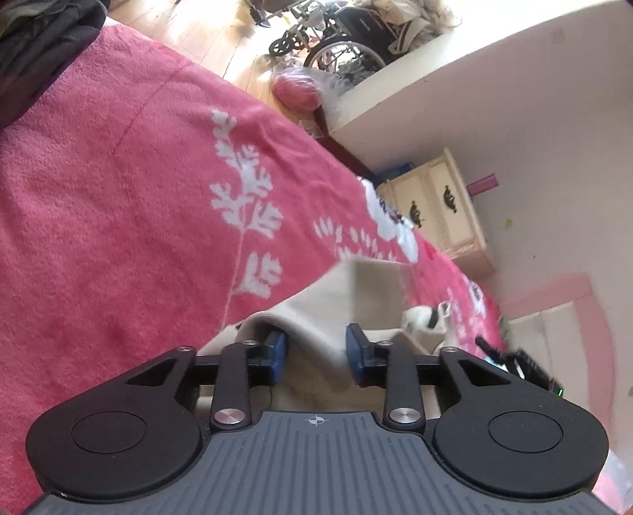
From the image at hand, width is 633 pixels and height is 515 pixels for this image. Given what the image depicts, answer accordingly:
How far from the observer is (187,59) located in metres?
0.24

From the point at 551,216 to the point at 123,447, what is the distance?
182.6 cm

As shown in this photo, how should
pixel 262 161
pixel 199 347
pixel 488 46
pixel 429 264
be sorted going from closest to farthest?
pixel 199 347
pixel 262 161
pixel 429 264
pixel 488 46

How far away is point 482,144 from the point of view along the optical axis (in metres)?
1.42

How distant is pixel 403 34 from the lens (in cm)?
118.3

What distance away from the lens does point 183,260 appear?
19.1 centimetres

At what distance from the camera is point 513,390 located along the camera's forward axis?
0.06 m

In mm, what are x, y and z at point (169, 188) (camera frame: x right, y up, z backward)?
(-109, 54, -196)

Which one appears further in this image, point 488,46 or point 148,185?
point 488,46

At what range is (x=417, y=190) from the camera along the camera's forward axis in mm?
1406

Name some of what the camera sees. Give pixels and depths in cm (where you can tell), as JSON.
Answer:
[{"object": "wheelchair", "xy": [340, 44], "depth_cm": 133.7}, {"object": "red bag", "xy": [297, 91], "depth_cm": 132.2}, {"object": "pink blanket", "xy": [119, 206], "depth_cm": 16.2}, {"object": "cream cabinet", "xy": [439, 206], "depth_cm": 130.1}, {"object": "cream garment", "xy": [348, 301]}]

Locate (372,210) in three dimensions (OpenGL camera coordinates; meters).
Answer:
(0.083, 0.077, -0.443)

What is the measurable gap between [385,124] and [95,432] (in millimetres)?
1580

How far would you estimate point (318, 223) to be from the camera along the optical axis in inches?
12.69

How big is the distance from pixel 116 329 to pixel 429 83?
1.49 meters

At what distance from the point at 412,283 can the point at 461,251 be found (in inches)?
32.88

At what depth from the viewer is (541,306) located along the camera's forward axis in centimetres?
111.4
